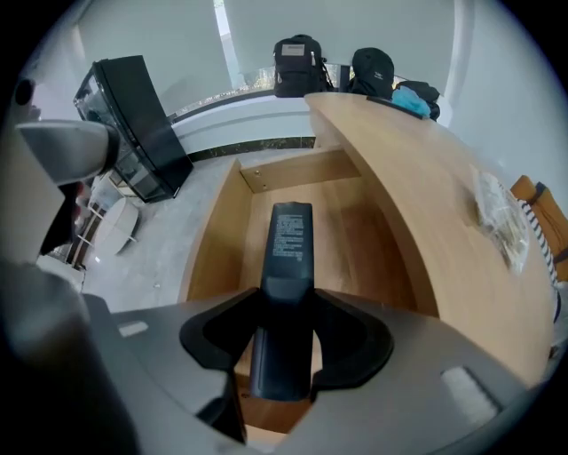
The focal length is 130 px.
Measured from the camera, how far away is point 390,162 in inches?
3.91

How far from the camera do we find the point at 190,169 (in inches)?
39.68

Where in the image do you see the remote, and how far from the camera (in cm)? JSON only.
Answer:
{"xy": [288, 240], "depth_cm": 11.4}

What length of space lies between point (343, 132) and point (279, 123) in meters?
0.939

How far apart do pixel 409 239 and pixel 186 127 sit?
1.387m

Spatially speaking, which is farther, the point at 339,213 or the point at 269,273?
the point at 339,213

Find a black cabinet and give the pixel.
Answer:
(133, 124)

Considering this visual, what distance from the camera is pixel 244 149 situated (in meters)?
1.020

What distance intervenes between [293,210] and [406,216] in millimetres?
92

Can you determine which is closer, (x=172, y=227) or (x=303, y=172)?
(x=303, y=172)

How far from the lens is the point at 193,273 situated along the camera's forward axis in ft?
0.363

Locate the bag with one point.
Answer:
(501, 222)

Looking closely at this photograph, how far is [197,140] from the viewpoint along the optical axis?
2.980 feet

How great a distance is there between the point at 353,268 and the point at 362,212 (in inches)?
3.56

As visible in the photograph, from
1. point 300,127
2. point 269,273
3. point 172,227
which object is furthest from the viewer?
point 300,127

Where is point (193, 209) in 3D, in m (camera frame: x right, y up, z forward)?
(-0.584, 0.097, 0.740)

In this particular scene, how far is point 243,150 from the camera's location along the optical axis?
102.7 centimetres

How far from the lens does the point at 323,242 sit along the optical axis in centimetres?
18.6

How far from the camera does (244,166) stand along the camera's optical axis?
0.738ft

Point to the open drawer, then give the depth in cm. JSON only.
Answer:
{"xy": [355, 231], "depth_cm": 18.2}

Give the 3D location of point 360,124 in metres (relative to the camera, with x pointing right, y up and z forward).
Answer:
(0.111, 0.150, 0.159)
